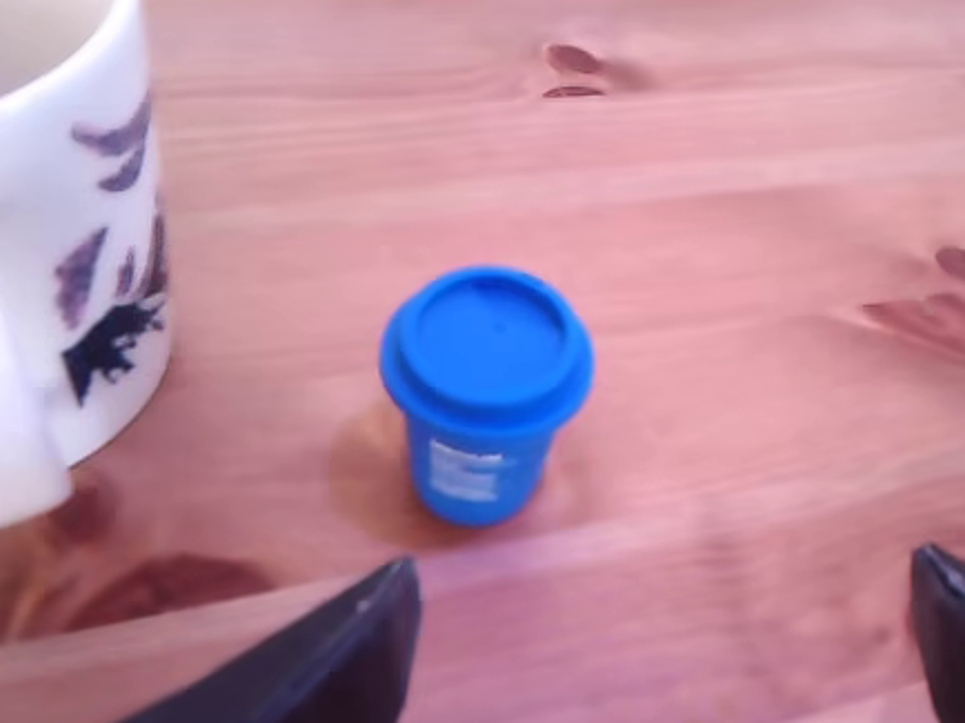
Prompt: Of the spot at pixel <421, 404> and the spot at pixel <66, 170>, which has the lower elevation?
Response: The spot at pixel <421, 404>

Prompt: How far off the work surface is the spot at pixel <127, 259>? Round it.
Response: About 4 centimetres

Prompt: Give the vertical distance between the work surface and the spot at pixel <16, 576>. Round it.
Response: About 0 centimetres

